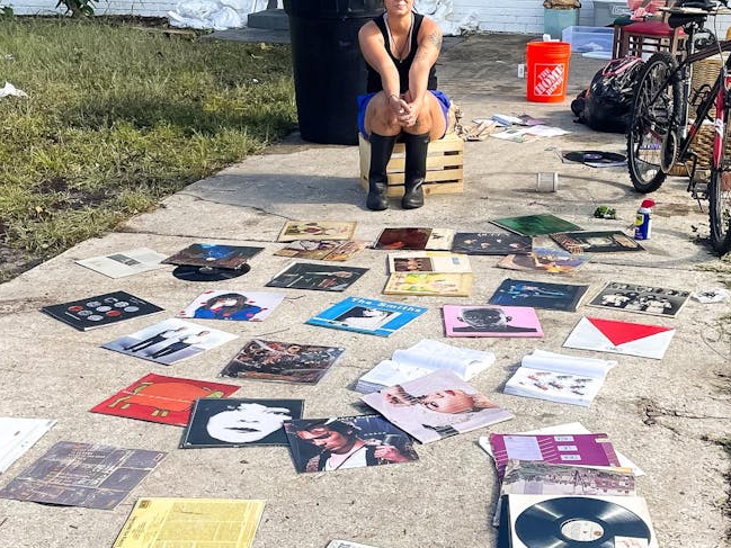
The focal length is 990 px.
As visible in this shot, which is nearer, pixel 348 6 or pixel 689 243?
pixel 689 243

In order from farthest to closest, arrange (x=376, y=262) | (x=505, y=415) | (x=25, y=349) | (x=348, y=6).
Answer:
(x=348, y=6), (x=376, y=262), (x=25, y=349), (x=505, y=415)

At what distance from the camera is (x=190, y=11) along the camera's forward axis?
12.4 m

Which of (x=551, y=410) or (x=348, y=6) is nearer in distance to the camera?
(x=551, y=410)

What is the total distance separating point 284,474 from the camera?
116 inches

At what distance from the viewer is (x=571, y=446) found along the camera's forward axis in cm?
301

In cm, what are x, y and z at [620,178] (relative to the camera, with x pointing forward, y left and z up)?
(606, -157, 59)

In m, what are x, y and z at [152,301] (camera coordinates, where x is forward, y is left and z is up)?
(4.28, 0.91, -0.11)

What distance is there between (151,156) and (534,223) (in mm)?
2713

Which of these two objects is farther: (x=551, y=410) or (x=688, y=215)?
(x=688, y=215)

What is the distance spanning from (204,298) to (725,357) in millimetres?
2134

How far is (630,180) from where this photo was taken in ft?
19.6

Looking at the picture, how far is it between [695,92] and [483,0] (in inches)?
258

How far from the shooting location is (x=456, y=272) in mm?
4503

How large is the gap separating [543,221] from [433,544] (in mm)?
2918

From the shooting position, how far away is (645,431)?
3109 mm

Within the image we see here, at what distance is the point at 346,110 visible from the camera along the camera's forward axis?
22.3 feet

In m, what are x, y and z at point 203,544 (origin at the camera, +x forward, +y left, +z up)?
(2.62, 0.42, -0.71)

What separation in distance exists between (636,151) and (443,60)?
479cm

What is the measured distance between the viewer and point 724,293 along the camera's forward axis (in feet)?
13.8

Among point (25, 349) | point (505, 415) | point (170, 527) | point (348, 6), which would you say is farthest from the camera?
point (348, 6)

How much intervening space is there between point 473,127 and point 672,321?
3.65 meters

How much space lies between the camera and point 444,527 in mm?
2669
